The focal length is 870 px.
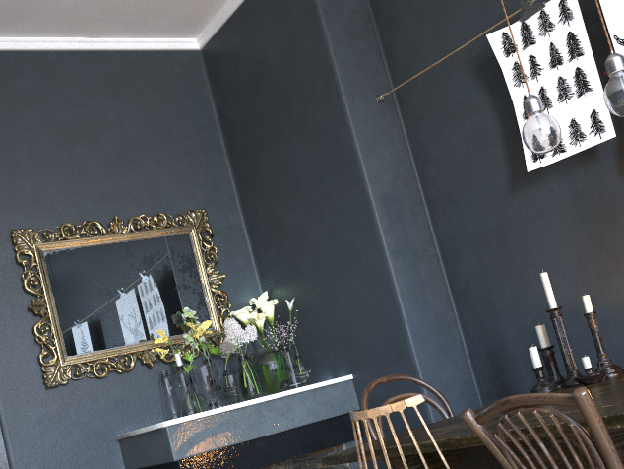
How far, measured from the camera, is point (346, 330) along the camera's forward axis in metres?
4.14

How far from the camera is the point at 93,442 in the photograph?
4015 millimetres

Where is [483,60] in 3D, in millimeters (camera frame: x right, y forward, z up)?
(702, 3670, 708)

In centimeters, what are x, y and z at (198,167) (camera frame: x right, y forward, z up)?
(-62, 476, 36)

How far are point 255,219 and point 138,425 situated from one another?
1.27 meters

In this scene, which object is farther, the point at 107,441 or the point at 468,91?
the point at 107,441

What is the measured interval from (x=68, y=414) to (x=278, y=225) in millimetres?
1414

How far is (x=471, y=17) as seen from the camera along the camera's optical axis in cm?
370

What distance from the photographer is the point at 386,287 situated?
12.7ft

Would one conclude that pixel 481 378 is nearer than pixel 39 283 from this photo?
Yes

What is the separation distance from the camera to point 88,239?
4267 mm

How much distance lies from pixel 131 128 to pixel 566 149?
2.33 m

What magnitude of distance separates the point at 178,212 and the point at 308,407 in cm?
131

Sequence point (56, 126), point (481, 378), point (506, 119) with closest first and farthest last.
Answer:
1. point (506, 119)
2. point (481, 378)
3. point (56, 126)

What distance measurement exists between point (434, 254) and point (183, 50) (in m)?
1.94

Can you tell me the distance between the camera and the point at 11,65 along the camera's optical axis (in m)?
4.37

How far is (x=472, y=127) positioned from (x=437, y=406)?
3.98 feet

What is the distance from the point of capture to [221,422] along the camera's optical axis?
3730mm

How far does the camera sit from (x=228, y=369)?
4.49m

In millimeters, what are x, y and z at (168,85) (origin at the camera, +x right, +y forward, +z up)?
(-782, 4815, 809)

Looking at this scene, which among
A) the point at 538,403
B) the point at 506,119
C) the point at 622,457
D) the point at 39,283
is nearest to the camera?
the point at 538,403

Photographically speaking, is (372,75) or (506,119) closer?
(506,119)

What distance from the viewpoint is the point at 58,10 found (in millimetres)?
4249
